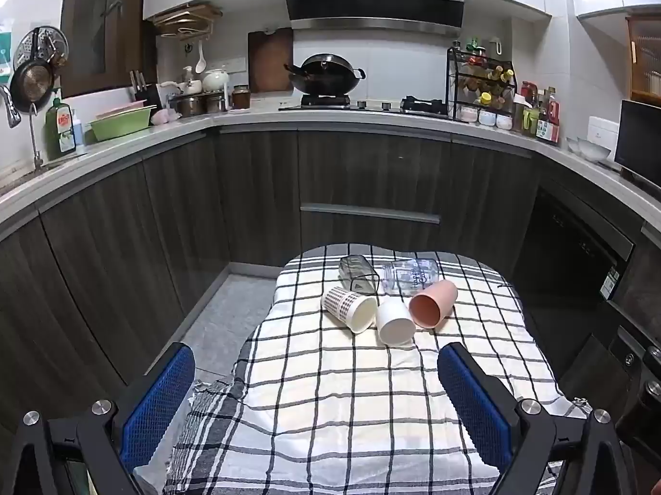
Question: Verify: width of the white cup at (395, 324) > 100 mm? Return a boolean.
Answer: false

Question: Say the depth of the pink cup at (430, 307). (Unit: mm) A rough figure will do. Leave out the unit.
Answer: 556

